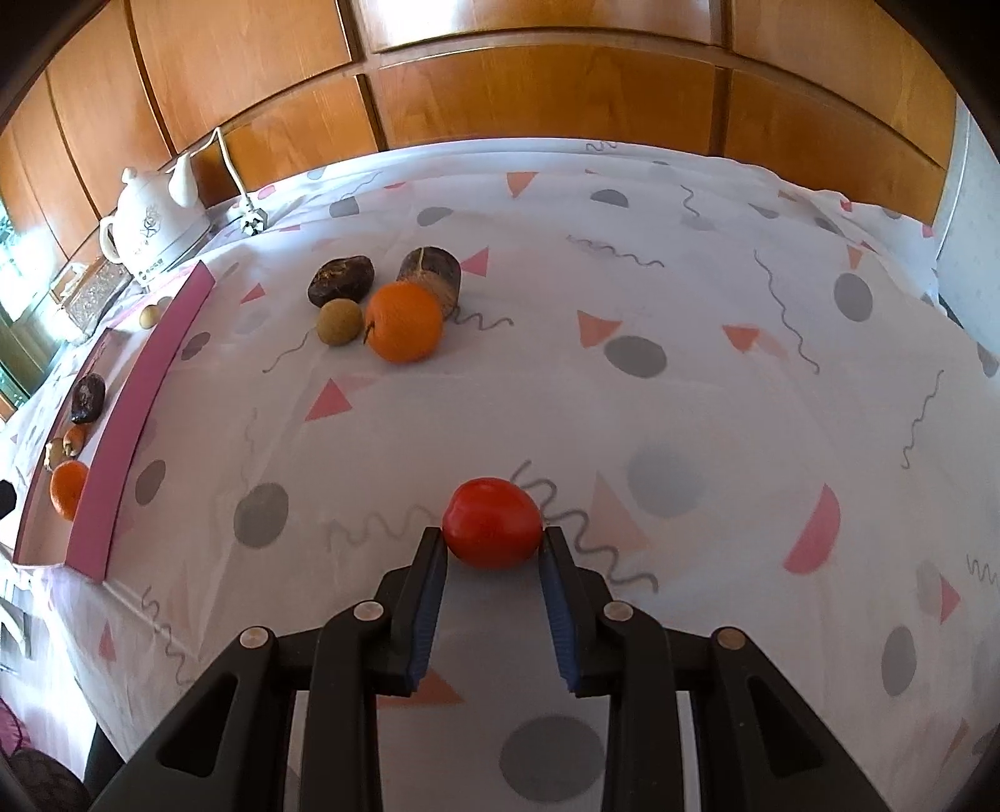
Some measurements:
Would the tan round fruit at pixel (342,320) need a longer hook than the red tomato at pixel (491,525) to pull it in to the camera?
Yes.

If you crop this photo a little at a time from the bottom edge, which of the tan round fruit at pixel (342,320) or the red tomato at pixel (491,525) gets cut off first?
The red tomato.

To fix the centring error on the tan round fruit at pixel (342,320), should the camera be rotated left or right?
Left.

